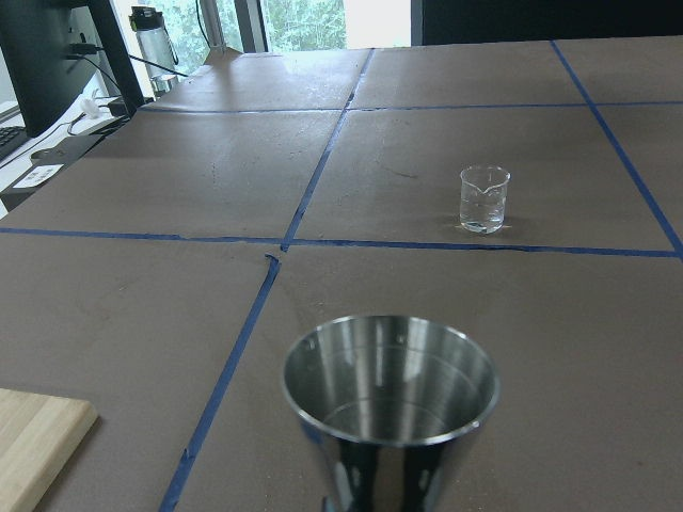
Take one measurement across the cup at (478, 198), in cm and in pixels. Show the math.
True size ≈ 4.4 cm
Edge pixels: (461, 198), (505, 198)
Apparent size = 505 − 461 = 44 px
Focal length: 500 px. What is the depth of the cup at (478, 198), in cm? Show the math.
Distance from the camera = focal length × true size / apparent size = 500 × 4.4 / 44 = 50.0 cm
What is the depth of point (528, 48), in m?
1.06
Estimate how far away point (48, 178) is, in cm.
82.0
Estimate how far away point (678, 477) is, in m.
0.31
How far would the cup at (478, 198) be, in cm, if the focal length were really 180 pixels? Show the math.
Distance from the camera = focal length × true size / apparent size = 180 × 4.4 / 44 = 18.0 cm
